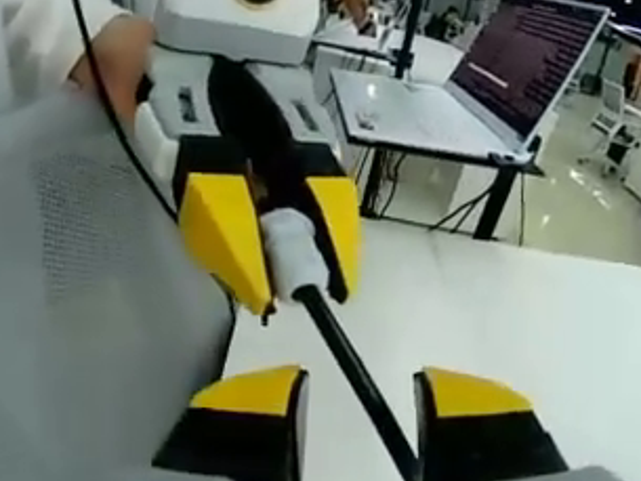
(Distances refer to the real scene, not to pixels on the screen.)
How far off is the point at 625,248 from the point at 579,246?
48.3cm

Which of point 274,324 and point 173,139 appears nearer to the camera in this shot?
point 173,139

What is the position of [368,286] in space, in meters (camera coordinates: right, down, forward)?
(0.055, 0.054, 0.512)

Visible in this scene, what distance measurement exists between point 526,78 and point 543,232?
7.403 feet

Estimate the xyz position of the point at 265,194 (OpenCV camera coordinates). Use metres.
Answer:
(-0.023, -0.019, 0.183)

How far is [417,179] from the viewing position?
2362 mm

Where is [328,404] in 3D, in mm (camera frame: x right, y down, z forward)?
(5, 142, 365)

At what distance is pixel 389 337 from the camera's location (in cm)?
45.0

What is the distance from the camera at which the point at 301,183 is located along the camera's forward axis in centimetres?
16.6

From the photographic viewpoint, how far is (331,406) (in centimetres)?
36.2

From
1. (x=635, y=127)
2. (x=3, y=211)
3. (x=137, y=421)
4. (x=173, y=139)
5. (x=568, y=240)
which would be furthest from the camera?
(x=635, y=127)

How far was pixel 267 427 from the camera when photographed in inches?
3.41

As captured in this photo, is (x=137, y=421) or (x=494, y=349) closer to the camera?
(x=137, y=421)

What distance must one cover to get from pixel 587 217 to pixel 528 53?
2817 millimetres

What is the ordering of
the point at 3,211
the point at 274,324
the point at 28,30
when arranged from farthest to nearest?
the point at 274,324 → the point at 28,30 → the point at 3,211

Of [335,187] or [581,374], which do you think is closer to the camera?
[335,187]

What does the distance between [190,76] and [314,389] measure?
0.29 meters

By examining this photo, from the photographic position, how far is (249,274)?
134 millimetres

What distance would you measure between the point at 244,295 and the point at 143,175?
0.654ft

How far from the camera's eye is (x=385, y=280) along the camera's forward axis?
1.737 ft

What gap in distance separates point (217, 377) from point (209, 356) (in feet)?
0.07

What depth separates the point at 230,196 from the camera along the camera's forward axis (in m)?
0.14

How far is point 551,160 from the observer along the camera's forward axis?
3861 millimetres
